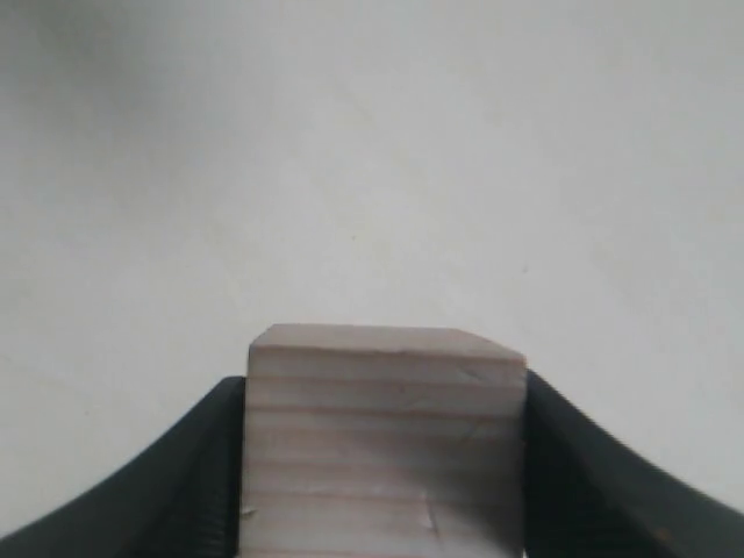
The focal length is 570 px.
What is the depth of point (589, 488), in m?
0.077
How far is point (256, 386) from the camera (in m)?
0.097
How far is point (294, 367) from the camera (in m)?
0.097
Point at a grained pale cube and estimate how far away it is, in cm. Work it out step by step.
Location: (384, 430)
Edge pixels: (245, 440), (522, 445)
Span in pixels = sqrt((522 - 245)^2 + (445 - 440)^2) = 277 px
Physical span: about 4.7 cm
Distance from the camera = focal length * physical span / span in pixels = 570 * 4.7 / 277 = 9.7 cm
